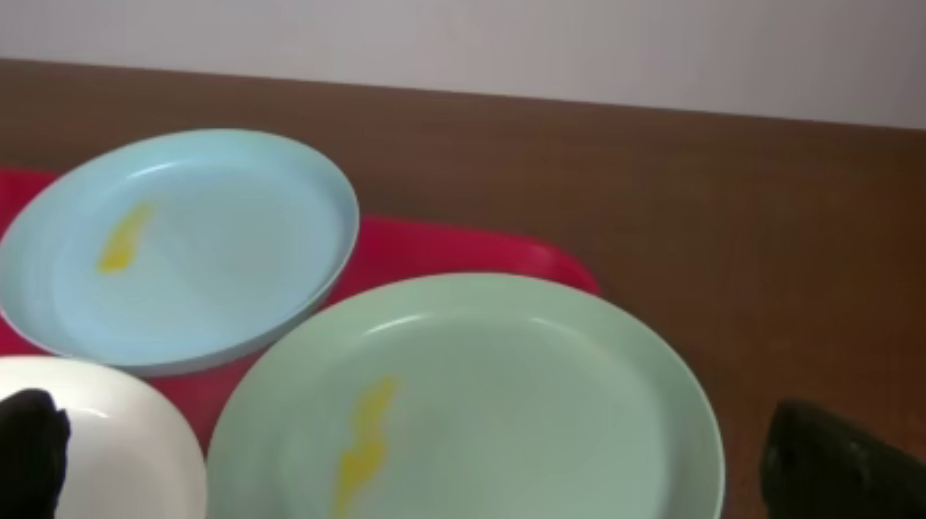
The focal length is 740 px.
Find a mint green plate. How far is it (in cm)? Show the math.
Location: (534, 447)
Edges: (220, 423), (714, 423)
Span in the image = 714 - 220 = 494 px
Physical span ~ 18.5 cm
Depth = focal length * physical span / span in the image = 740 * 18.5 / 494 = 27.7 cm
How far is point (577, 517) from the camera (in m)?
0.259
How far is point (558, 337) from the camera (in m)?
0.332
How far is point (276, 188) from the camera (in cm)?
44.2
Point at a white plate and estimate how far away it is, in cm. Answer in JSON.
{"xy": [132, 499], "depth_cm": 27.3}
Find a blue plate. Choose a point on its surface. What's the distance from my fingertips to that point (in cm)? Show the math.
Where the fingertips would meet: at (407, 431), depth ~ 9.5 cm
Blue plate: at (172, 256), depth ~ 40.1 cm
Forward = object depth - fingertip depth = 40.1 - 9.5 = 30.6 cm
Right of the fingertips ~ -12.9 cm
Down from the fingertips ~ 1.7 cm
Straight-line distance = sqrt(forward**2 + right**2 + down**2) = sqrt(30.6**2 + (-12.9)**2 + 1.7**2) = 33.3 cm
